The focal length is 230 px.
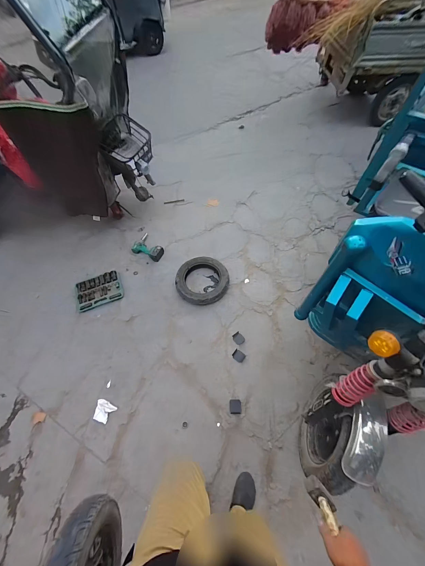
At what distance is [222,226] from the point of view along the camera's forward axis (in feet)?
6.38

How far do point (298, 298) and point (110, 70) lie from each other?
1806mm

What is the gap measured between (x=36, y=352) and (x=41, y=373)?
0.520 feet

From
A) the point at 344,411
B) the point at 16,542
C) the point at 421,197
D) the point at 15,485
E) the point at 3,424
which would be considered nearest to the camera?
the point at 421,197

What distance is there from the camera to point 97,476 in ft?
3.56

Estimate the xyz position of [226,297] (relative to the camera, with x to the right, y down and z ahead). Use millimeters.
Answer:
(99, 108, 1593)

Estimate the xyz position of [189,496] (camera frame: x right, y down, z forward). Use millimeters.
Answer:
(-60, 578, 590)

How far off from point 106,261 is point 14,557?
1.58 metres

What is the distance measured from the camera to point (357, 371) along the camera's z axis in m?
0.73

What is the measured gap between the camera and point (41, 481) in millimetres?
1084

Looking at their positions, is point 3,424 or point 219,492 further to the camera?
point 3,424

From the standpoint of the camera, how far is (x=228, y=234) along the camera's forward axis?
185.3 centimetres

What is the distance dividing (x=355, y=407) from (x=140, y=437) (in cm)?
102.7

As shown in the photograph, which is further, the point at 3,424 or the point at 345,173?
the point at 345,173

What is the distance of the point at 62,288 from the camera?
5.400 feet

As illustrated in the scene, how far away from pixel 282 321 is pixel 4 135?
78.64 inches

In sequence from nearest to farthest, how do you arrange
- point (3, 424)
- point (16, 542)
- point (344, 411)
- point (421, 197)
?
point (421, 197) < point (344, 411) < point (16, 542) < point (3, 424)

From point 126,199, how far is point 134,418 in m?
1.61

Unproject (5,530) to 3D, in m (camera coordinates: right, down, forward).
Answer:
(-0.933, 1.124, 0.979)

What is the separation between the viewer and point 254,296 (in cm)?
161.1

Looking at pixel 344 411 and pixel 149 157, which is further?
pixel 149 157

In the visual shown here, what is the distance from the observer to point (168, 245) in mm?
1792

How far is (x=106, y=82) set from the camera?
4.792 ft
